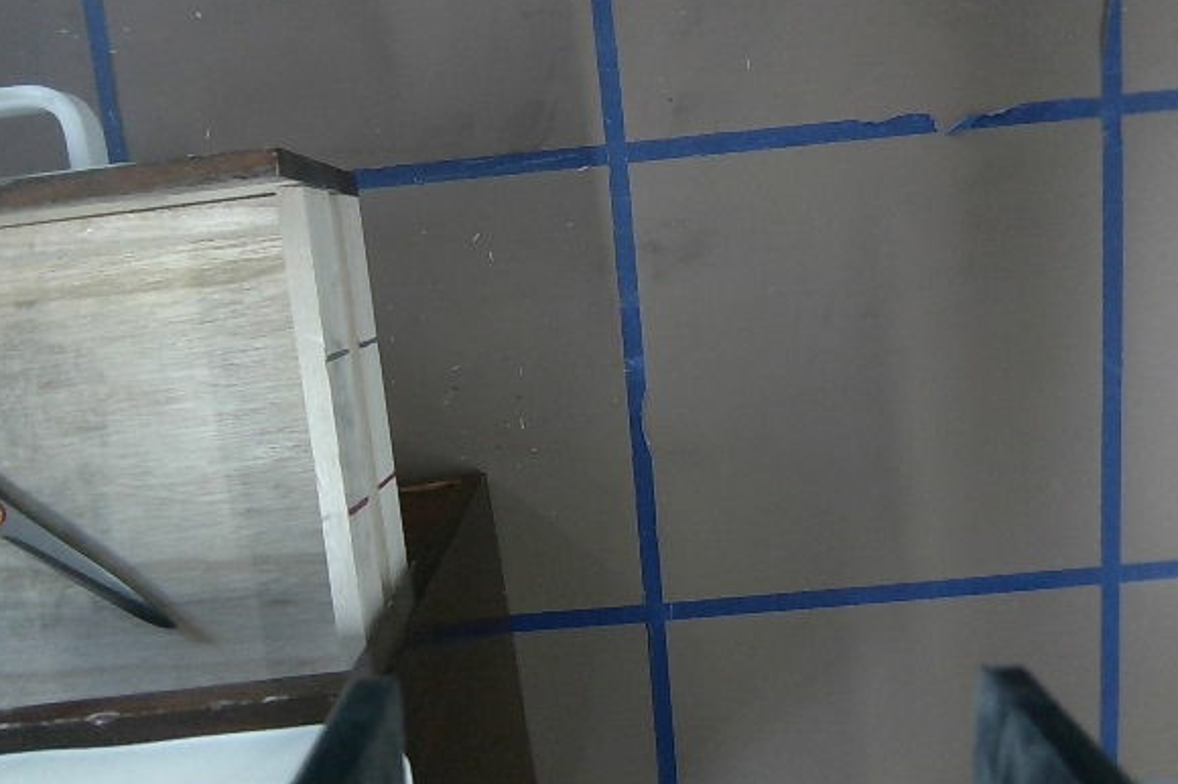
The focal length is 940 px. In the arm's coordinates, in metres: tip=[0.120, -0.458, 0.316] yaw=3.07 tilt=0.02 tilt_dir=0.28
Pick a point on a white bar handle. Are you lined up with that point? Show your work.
White bar handle: pixel (76, 118)
Spot straight below the gripper: (653, 396)
Offset right in the image ≈ -0.277 m
Offset up in the image ≈ 0.143 m
Image right, in the arm's axes = (cos(yaw), sin(yaw)) = (cos(3.07), sin(3.07)) = (-0.997, 0.072)
Image up, in the arm's axes = (-sin(yaw), cos(yaw)) = (-0.072, -0.997)
Move = offset right × image right + offset up × image up = -0.277 × (-0.997, 0.072) + 0.143 × (-0.072, -0.997) = (0.266, -0.163) m
Target = tip + move = (0.120, -0.458) + (0.266, -0.163) = (0.386, -0.621) m
Length of the move = √(0.266² + (-0.163)²) = 0.312 m
Lined up (within 0.02 m)? 0.312 ≥ 0.02, so no
